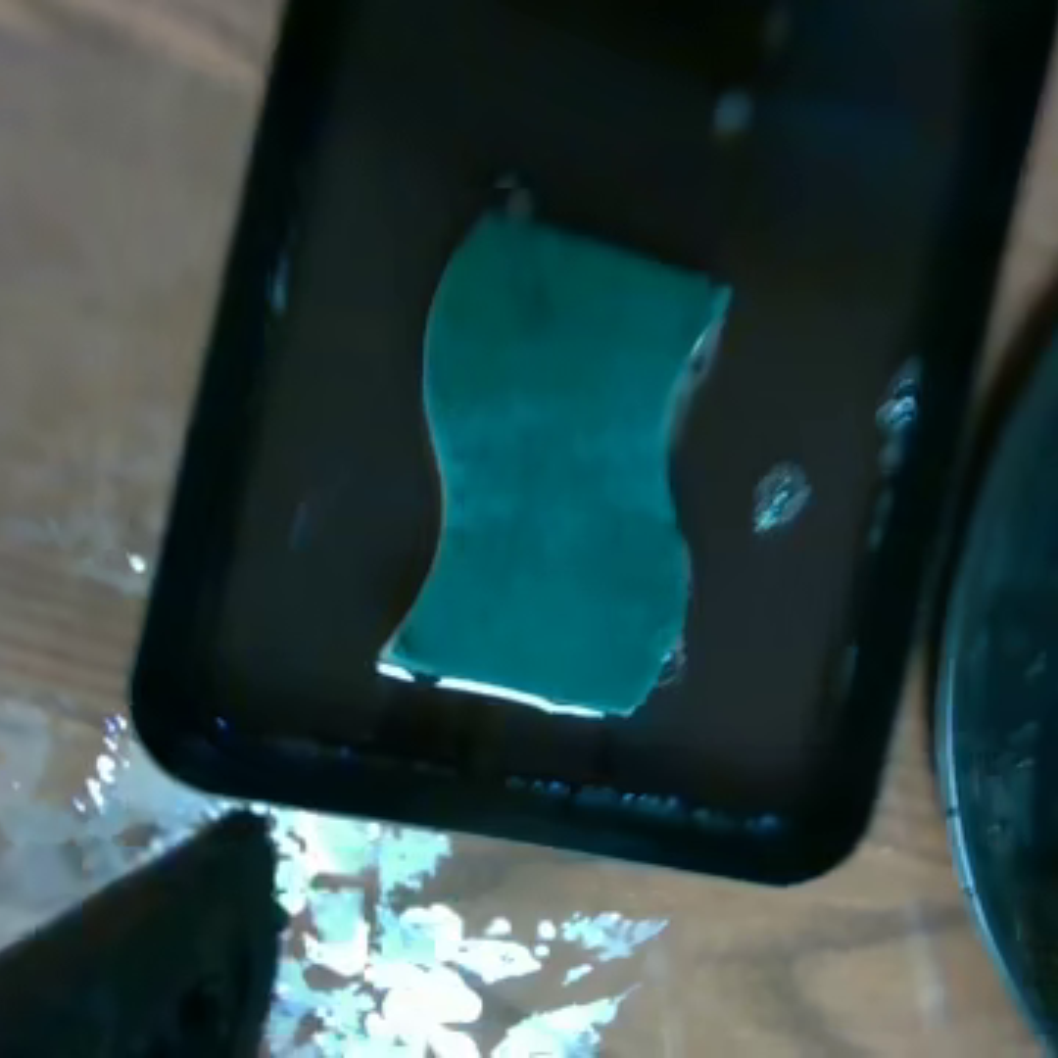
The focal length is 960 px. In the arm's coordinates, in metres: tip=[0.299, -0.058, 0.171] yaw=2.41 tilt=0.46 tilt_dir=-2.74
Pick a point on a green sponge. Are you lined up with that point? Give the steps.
Green sponge: pixel (553, 474)
Where the gripper would land: (531, 634)
Offset right in the picture ≈ 0.005 m
Offset up in the picture ≈ 0.042 m
Picture right, in the arm's axes = (cos(yaw), sin(yaw)) = (cos(2.41), sin(2.41)) = (-0.744, 0.668)
Picture up, in the arm's axes = (-sin(yaw), cos(yaw)) = (-0.668, -0.744)
Move = offset right × picture right + offset up × picture up = 0.005 × (-0.744, 0.668) + 0.042 × (-0.668, -0.744) = (-0.032, -0.028) m
New position = tip + move = (0.299, -0.058) + (-0.032, -0.028) = (0.267, -0.086) m
Distance to move = √((-0.032)² + (-0.028)²) = 0.043 m
Lined up (within 0.02 m)? 0.043 ≥ 0.02, so no
